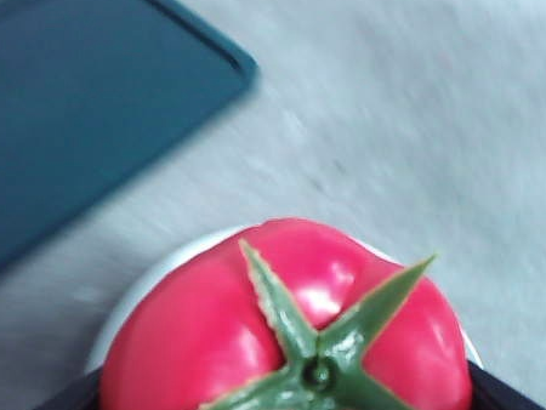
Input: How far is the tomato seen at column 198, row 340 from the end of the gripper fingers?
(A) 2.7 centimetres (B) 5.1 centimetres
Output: A
